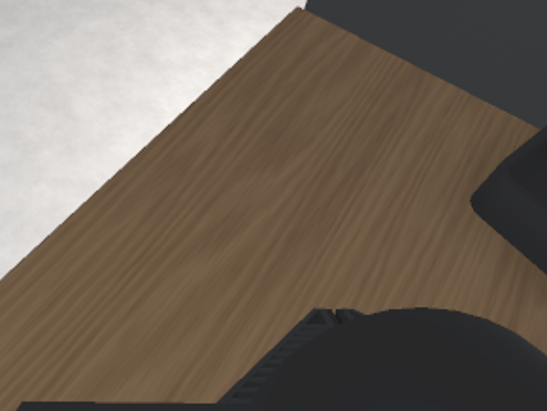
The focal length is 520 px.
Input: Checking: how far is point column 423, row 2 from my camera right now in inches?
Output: 20.9
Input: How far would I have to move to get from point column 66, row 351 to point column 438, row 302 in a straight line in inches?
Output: 9.4
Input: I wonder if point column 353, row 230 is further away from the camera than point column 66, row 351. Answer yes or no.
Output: Yes.
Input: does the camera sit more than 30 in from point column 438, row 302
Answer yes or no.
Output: No.
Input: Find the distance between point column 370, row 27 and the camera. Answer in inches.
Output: 22.6
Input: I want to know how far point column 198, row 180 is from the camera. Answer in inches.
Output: 14.8
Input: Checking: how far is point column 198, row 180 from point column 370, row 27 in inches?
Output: 12.2
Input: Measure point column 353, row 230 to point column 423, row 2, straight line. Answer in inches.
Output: 11.1
